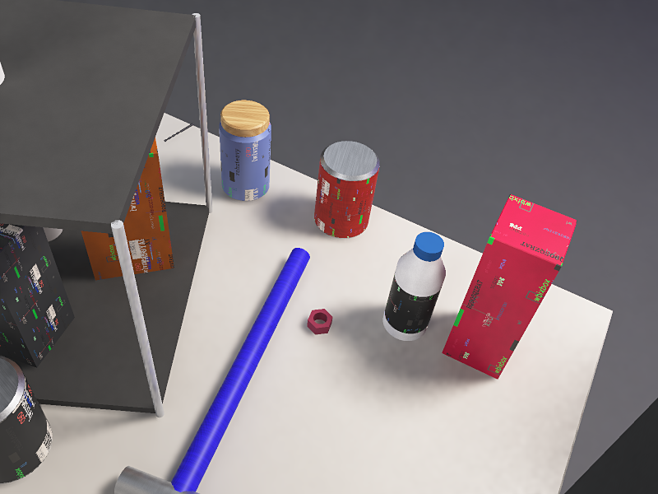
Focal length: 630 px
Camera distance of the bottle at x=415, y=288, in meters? Roughly 0.661 meters.
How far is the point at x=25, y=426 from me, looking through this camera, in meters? Close to 0.547 meters.
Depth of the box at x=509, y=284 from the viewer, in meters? I'd say 0.605 meters.
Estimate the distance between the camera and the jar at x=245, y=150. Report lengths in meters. I'd estimate 0.789 meters.
